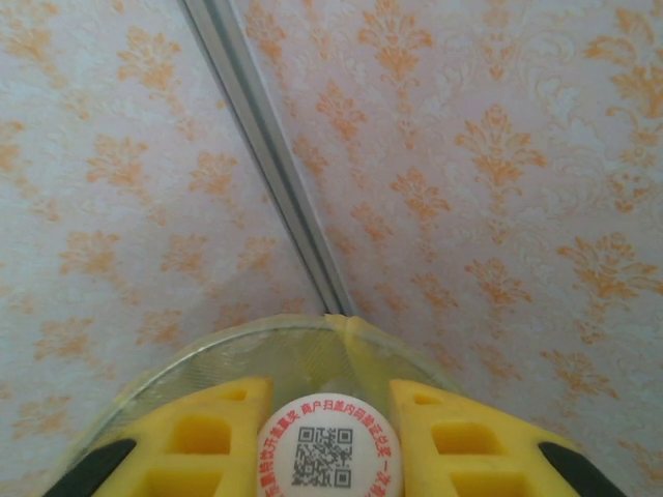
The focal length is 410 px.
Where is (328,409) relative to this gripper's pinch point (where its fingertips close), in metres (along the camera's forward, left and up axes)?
(-0.017, 0.002, 0.004)

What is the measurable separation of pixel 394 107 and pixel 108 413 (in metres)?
0.272

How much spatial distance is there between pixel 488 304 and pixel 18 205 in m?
0.408

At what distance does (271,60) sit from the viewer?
0.359 m

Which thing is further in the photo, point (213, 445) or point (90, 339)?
point (90, 339)

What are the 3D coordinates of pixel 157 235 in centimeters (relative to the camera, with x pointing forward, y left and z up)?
(42.6, 18.8, 1.0)

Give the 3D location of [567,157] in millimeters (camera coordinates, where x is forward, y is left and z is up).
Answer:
(207, -119, 45)

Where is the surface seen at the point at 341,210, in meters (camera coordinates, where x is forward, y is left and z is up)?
(0.448, -0.006, 0.038)

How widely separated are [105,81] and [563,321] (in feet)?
1.354

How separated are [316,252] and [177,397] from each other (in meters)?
0.298

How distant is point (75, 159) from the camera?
35.1cm

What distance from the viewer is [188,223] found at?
1.451ft

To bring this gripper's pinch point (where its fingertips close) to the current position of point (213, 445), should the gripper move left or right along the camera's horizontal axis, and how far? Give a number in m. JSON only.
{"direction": "left", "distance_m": 0.022}

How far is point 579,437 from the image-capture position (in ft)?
1.200

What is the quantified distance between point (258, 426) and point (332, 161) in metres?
0.345

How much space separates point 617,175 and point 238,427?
0.206 m

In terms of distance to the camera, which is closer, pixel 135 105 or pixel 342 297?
pixel 135 105

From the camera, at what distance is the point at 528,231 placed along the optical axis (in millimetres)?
260

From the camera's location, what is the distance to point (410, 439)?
0.067 meters

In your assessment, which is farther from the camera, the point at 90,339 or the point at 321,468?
the point at 90,339

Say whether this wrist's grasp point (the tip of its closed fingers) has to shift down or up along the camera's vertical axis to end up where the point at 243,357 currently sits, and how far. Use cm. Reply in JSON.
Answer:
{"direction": "down", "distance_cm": 4.1}

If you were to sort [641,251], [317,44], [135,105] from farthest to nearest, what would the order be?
1. [135,105]
2. [317,44]
3. [641,251]

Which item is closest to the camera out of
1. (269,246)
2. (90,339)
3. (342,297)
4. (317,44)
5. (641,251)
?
(641,251)

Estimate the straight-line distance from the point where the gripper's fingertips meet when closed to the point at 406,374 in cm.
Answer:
14.7

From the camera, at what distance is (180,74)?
37.8 cm

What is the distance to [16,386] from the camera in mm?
394

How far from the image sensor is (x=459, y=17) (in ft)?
0.662
